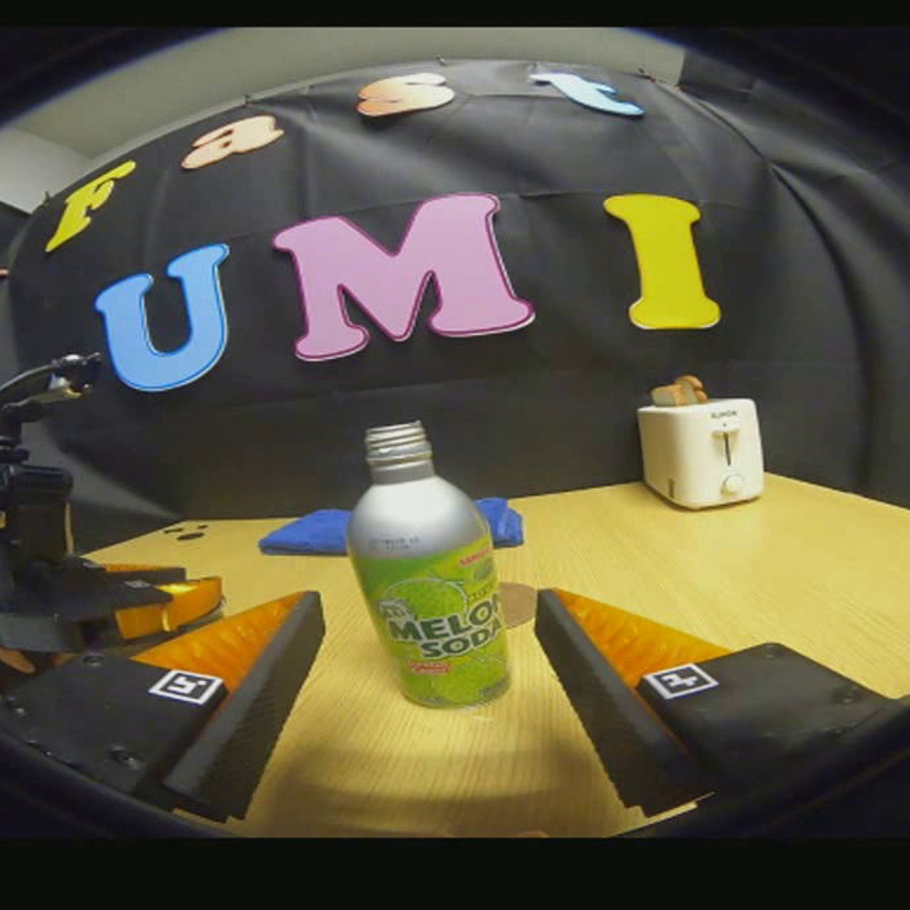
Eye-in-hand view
1. If x increases rightward in the image, is the image x of the bottle located at (x=429, y=580) minus the image x of the toaster positive or negative?
Negative.
2. In photo terms, if a rope tied to the toaster is pulled rightwards, does the toaster move toward the centre or away from the centre?
Away from the centre.
3. Rebuilding this photo as paper cutout layers, should the bottle located at (x=429, y=580) be placed in front of the toaster?
Yes.
4. If the gripper always grabs whichever remaining object is closest to the camera, would it grab the toaster later than the bottle located at (x=429, y=580)?
Yes.
